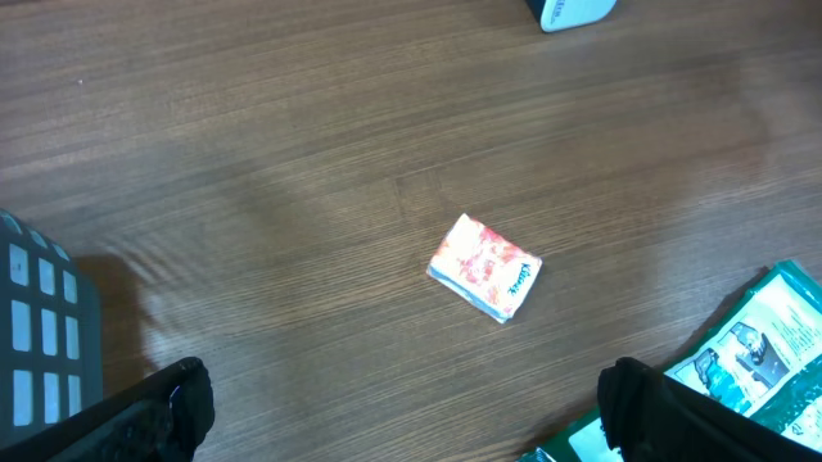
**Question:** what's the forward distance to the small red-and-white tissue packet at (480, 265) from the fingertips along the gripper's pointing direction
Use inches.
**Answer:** About 8 inches.

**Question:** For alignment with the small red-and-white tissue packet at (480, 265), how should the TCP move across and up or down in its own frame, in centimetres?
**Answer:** Move the gripper 5 centimetres right and 9 centimetres down.

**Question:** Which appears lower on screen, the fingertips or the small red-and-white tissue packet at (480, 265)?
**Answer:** In the camera image, the fingertips appear lower than the small red-and-white tissue packet at (480, 265).

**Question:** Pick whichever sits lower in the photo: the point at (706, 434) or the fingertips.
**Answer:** The point at (706, 434) is lower in the photo.

